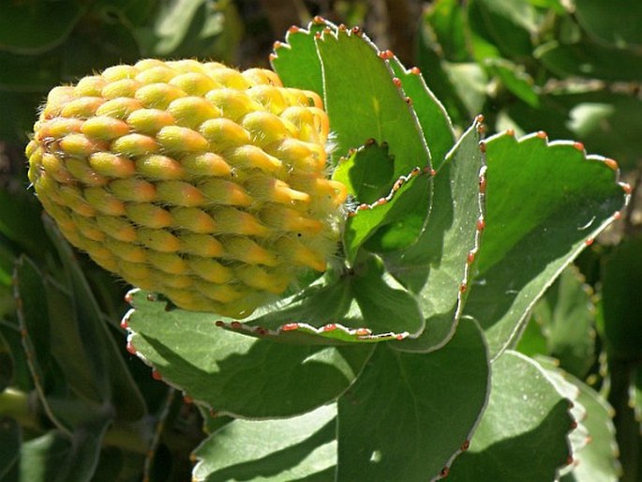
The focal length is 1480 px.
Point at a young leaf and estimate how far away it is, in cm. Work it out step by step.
Location: (237, 364)
Edge pixels: (130, 336), (342, 390)
Apparent span = √((342 − 130)² + (390 − 336)²) = 219 px
True span ≈ 5.3 cm
Depth = focal length × true span ÷ apparent span = 1480 × 5.3 ÷ 219 = 35.8 cm
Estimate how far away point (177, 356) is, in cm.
35.7
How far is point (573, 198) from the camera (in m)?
0.358
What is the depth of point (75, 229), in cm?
32.3
